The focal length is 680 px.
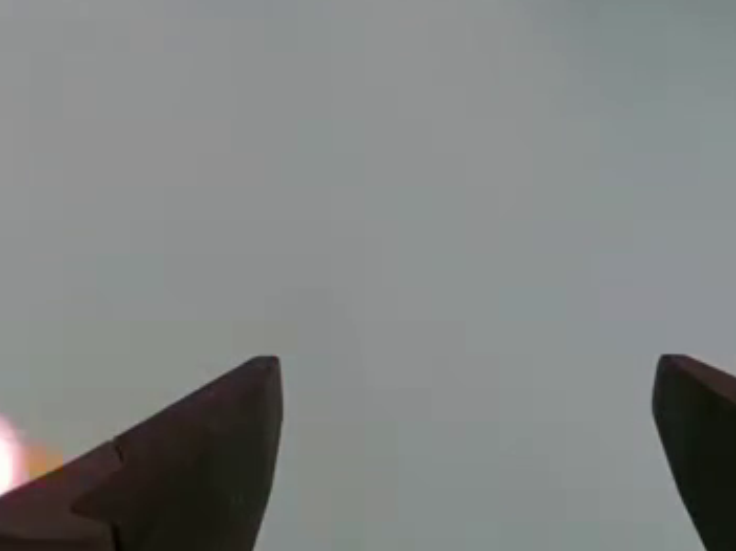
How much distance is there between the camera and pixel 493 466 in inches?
7.95

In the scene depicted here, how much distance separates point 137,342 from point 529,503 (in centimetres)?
13.7

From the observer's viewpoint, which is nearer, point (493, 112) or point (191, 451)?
point (191, 451)

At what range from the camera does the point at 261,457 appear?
0.095m

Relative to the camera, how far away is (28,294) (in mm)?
243

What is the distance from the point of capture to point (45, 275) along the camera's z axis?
24.6cm

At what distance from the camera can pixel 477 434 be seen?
0.678 feet

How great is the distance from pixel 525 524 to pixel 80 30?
271 millimetres

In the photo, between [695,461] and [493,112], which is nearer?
[695,461]

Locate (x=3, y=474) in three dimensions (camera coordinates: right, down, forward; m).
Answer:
(-0.083, 0.045, 0.158)

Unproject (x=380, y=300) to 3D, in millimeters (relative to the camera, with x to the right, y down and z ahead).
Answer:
(5, 8, 230)

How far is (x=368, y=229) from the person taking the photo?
0.243 m

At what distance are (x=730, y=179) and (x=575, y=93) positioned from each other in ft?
0.219

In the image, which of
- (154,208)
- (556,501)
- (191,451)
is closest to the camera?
(191,451)

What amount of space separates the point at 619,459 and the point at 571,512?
2.2cm

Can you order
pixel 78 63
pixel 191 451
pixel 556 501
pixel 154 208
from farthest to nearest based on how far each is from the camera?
pixel 78 63 > pixel 154 208 > pixel 556 501 > pixel 191 451

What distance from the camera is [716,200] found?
0.235 m

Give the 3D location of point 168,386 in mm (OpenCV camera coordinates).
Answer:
(-64, 36, 223)

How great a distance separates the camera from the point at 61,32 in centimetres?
30.0

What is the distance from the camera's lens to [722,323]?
0.705 feet

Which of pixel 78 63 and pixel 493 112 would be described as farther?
pixel 78 63

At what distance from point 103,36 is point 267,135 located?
3.78 inches

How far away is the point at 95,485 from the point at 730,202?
0.770 feet
